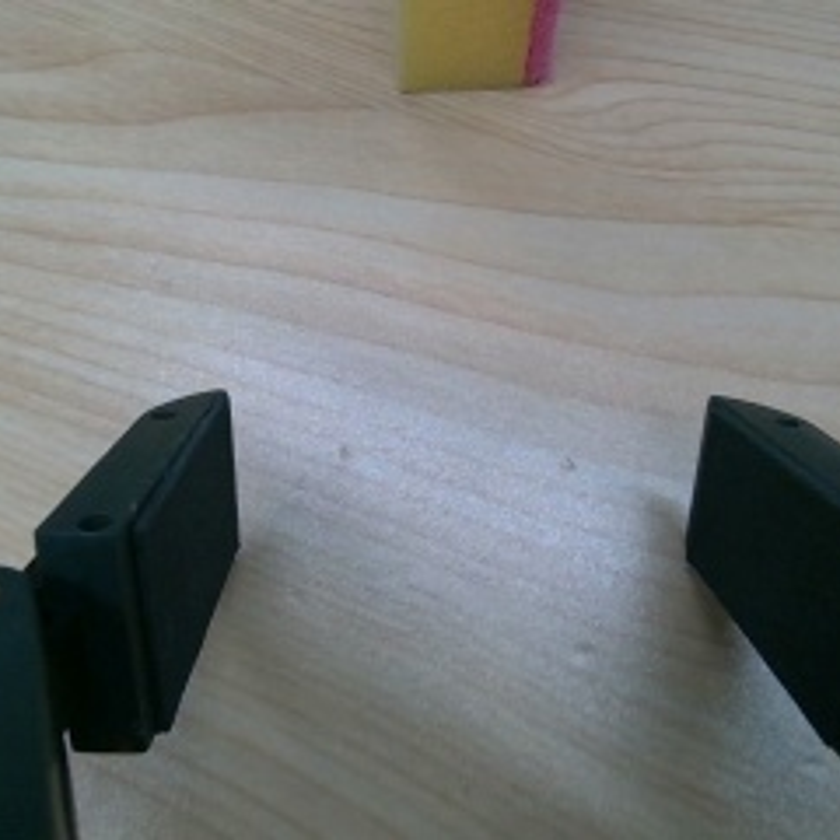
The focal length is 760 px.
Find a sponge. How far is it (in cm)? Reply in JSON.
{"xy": [477, 43], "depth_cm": 14.6}
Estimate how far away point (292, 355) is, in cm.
12.6
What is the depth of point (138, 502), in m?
0.069
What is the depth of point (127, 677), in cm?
6.7
